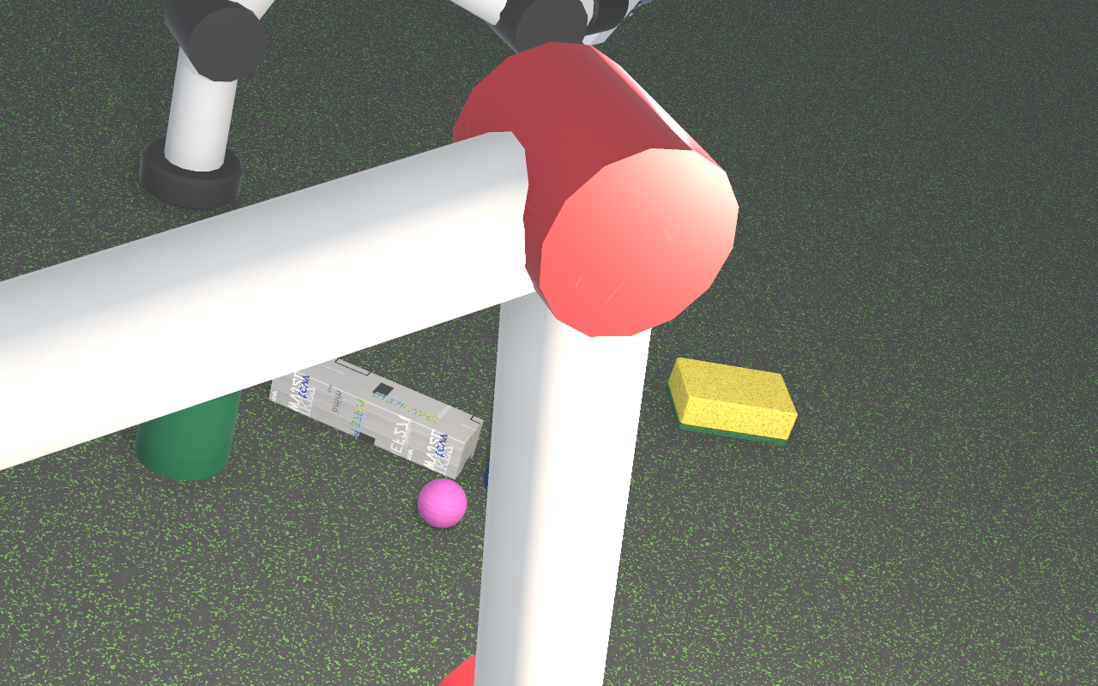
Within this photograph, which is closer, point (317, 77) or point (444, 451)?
point (444, 451)

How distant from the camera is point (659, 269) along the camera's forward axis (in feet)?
2.133

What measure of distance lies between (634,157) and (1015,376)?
1.296m

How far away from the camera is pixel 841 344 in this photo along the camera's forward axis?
1767mm

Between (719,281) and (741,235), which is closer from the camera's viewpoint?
(719,281)

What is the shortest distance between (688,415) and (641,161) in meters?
0.927

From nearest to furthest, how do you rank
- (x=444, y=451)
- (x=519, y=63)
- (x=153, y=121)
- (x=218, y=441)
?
(x=519, y=63) < (x=218, y=441) < (x=444, y=451) < (x=153, y=121)

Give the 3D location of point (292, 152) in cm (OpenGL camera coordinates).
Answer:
(-28.7, 21.3, -181.9)

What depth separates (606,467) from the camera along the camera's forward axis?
2.381 feet

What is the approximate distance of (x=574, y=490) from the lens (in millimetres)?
727

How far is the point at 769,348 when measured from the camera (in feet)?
5.632

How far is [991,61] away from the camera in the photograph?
278.8cm

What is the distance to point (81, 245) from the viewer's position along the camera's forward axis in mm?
1541

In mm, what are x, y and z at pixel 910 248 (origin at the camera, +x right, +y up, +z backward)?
(452, 118, -2032)

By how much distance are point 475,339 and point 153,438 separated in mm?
398

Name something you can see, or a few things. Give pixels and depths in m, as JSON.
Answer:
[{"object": "box", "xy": [382, 414], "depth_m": 1.373}, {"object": "sponge", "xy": [731, 401], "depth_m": 1.529}]

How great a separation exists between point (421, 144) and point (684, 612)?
2.646 ft

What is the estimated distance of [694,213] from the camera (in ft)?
2.102
